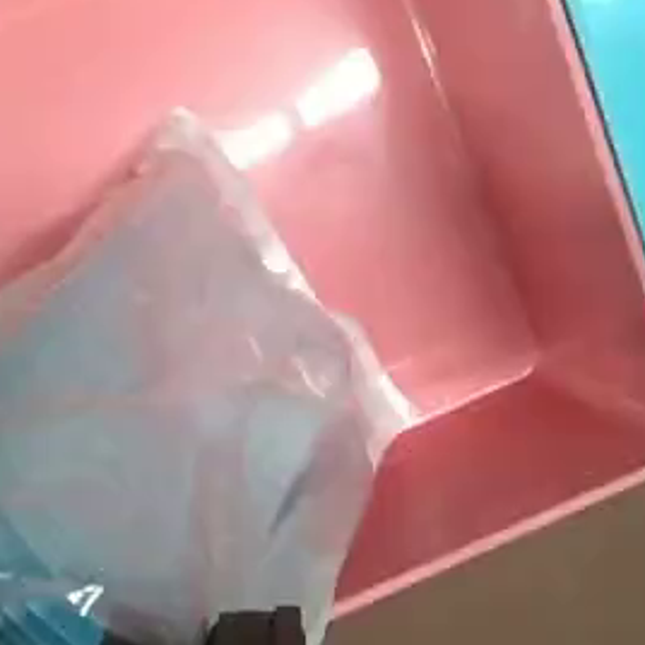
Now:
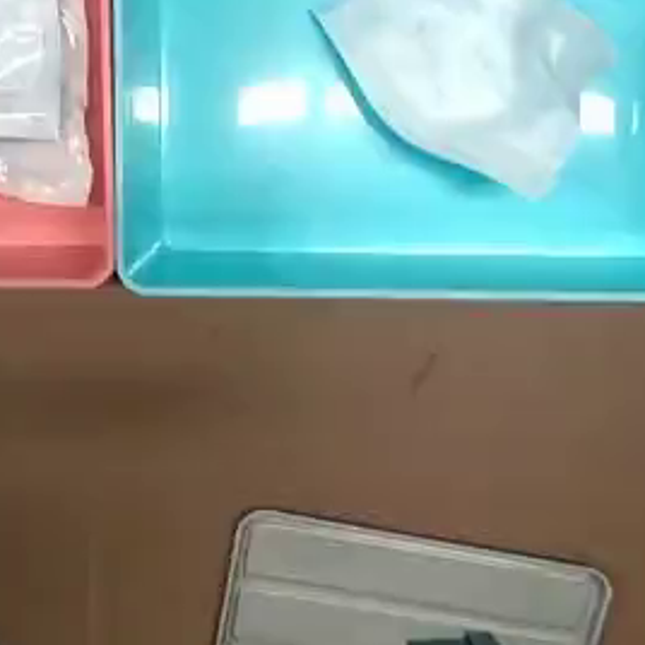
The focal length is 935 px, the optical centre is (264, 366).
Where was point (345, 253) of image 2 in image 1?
out of view
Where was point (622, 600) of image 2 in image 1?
out of view
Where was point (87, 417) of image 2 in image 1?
[565, 602]
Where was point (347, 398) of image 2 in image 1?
out of view
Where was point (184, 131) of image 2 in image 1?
hidden
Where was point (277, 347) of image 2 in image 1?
out of view
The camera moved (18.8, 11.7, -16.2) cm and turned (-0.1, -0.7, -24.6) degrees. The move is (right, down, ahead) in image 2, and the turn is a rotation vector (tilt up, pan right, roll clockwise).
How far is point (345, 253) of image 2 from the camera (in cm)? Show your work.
Same point in image 1: out of view, so can't triangulate
Estimated depth ≈ 53.9 cm
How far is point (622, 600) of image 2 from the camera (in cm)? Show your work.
Same point in image 1: out of view, so can't triangulate
Estimated depth ≈ 58.8 cm
